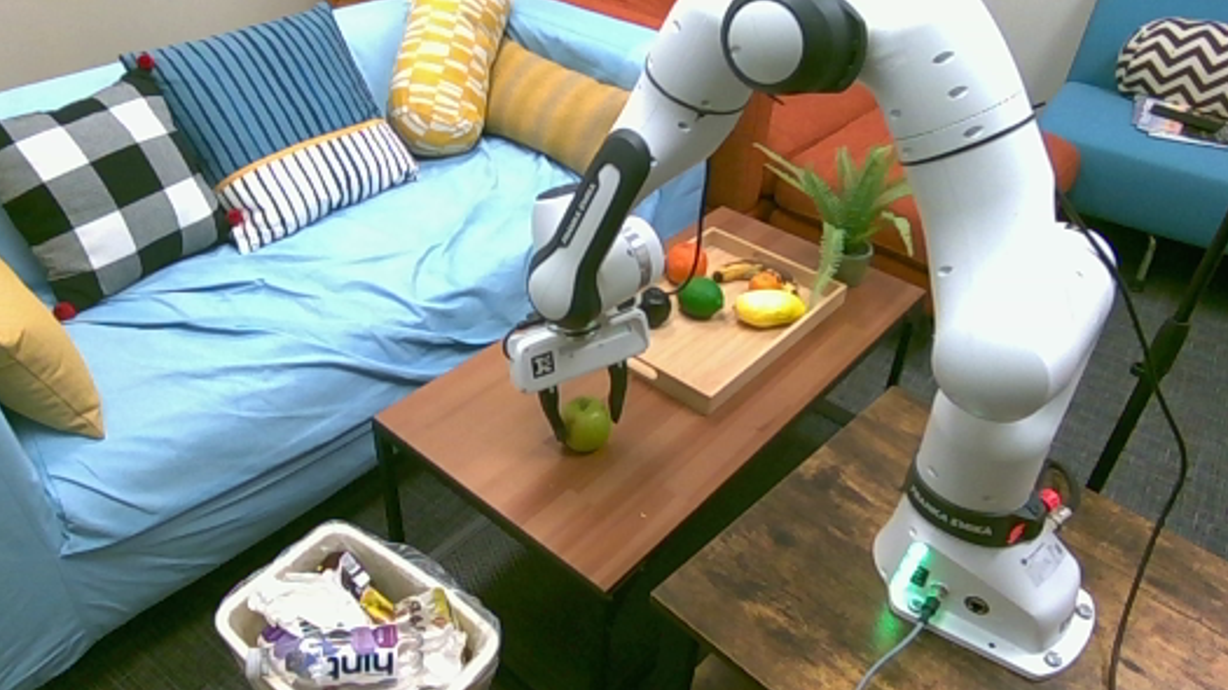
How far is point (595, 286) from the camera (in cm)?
102.3
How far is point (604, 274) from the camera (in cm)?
103.1
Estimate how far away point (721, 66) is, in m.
0.881
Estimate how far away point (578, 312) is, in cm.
103.4
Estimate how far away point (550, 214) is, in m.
1.127
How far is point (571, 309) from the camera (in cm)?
103.3
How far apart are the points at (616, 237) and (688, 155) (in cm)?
11.5
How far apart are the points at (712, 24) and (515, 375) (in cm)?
52.2
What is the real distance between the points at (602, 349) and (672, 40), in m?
0.464
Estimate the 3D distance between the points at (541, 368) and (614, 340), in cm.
10.9
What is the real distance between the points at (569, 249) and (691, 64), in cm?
23.8
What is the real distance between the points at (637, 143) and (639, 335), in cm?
38.4
